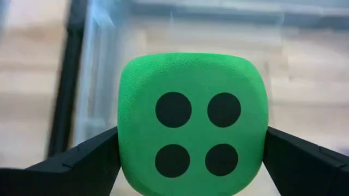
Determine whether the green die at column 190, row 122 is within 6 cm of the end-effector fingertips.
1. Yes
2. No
1
